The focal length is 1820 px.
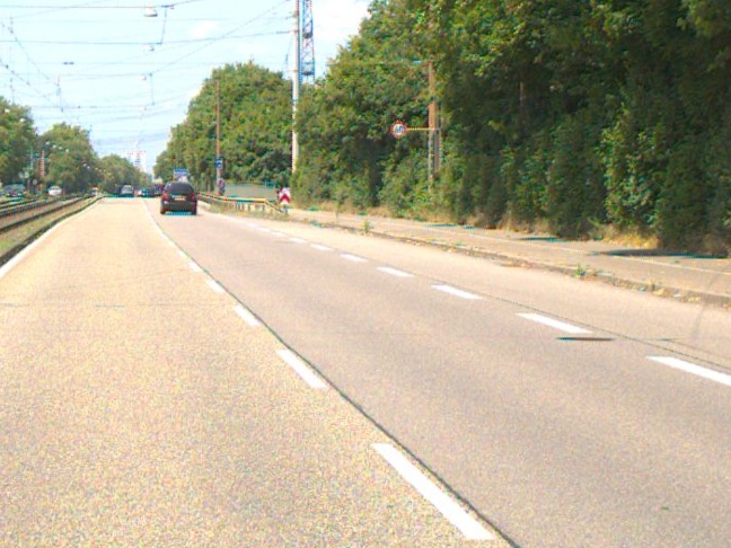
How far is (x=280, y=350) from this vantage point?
16609mm

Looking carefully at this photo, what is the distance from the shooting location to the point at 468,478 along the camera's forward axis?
32.0 feet

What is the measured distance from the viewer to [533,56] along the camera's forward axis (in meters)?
49.6

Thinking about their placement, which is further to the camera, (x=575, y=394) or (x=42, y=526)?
(x=575, y=394)

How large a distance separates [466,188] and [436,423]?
5147 centimetres

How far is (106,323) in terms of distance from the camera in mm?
19518

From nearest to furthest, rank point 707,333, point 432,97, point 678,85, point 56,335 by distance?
point 56,335 < point 707,333 < point 678,85 < point 432,97

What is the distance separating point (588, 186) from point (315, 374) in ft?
108

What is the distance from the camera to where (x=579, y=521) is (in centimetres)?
865

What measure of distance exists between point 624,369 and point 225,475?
6.87m

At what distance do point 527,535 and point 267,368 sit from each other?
7.02 meters

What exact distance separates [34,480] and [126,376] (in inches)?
196

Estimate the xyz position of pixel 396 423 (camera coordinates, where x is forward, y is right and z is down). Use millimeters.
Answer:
(11881, 190, 910)

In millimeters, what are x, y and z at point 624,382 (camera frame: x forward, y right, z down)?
(14862, 2036, 814)

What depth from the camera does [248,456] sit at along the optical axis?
33.7ft

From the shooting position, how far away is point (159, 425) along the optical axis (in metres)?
11.5

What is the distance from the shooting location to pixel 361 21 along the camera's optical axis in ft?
260

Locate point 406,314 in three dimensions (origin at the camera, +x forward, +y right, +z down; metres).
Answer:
(21.65, 0.47, 0.44)

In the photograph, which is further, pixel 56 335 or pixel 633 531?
pixel 56 335

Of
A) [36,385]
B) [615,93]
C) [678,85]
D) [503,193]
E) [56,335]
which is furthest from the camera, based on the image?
[503,193]

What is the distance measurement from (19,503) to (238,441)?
7.97 feet

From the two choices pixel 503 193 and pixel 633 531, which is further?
pixel 503 193

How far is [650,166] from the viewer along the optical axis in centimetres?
4202
